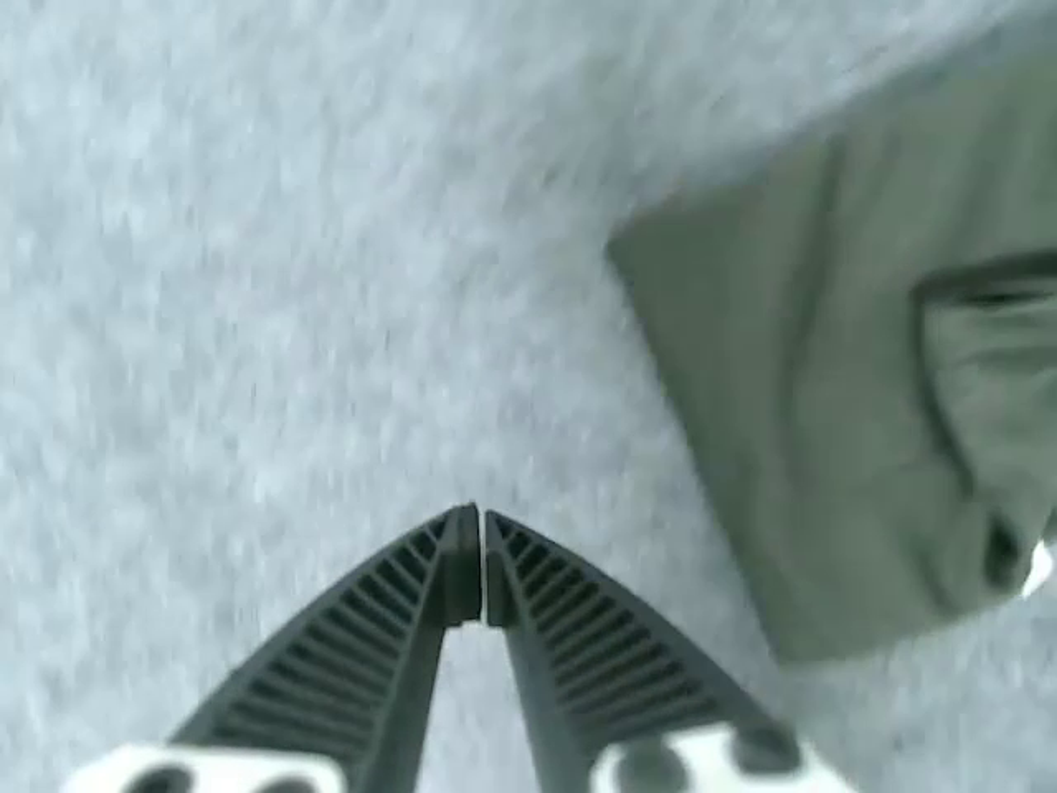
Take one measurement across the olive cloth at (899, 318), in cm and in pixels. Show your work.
Physical size ≈ 15.9 cm
Endpoints: (823, 132), (1013, 593)
Apparent size = √((1013 - 823)² + (593 - 132)²) = 499 px
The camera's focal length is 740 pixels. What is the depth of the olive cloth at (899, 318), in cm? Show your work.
Distance from the camera = focal length × physical size / apparent size = 740 × 15.9 / 499 = 23.6 cm
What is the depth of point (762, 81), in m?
0.253
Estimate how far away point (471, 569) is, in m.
0.122
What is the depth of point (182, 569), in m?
0.270
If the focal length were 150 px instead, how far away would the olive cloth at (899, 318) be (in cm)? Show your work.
Distance from the camera = focal length × physical size / apparent size = 150 × 15.9 / 499 = 4.8 cm
